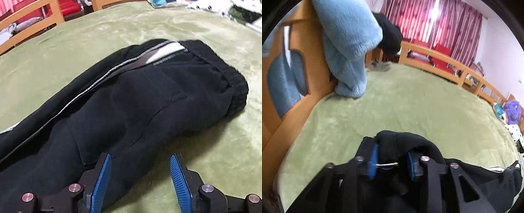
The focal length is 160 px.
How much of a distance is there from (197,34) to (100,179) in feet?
1.826

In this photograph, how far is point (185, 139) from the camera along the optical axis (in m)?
0.225

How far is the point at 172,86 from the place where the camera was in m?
0.203

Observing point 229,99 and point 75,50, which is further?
point 75,50

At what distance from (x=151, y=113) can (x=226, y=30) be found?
0.584m

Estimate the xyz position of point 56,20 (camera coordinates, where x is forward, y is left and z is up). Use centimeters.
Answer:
(92.0, 51.4, 59.1)

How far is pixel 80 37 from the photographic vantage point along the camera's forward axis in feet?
2.184

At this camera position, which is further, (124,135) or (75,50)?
(75,50)

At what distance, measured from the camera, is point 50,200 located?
2.47 inches

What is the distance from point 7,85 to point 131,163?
0.635 m

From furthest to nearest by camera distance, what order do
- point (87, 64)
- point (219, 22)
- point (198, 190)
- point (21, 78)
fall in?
point (219, 22) > point (21, 78) > point (87, 64) > point (198, 190)

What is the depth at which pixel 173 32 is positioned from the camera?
0.519 meters

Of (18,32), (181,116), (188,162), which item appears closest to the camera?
(181,116)

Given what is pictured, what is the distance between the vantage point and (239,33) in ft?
1.601

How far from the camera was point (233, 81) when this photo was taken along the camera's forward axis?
0.206 meters

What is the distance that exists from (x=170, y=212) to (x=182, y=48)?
0.270m

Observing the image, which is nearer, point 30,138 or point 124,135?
point 124,135

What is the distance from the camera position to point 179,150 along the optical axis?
0.706 feet

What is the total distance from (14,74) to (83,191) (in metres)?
0.731

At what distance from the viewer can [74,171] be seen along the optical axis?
171 mm

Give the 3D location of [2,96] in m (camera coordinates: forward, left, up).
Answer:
(0.458, 0.471, 0.043)

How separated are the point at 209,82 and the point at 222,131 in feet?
0.266

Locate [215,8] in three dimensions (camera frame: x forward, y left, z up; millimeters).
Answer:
(712, -467, 572)
